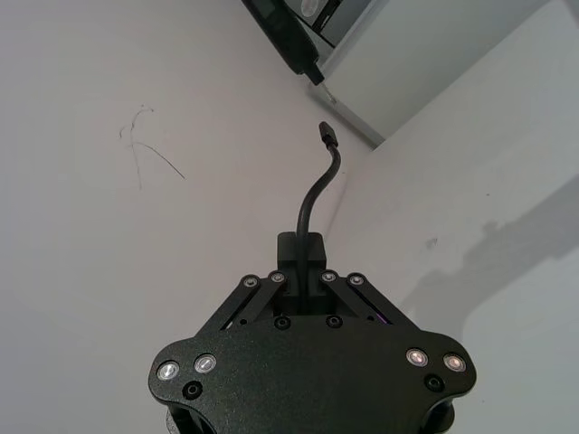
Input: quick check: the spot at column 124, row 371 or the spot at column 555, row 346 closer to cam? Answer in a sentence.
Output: The spot at column 555, row 346 is nearer the lens.
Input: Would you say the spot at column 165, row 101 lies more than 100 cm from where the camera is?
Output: No.
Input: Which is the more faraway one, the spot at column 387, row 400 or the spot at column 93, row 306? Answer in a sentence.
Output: I think the spot at column 93, row 306.
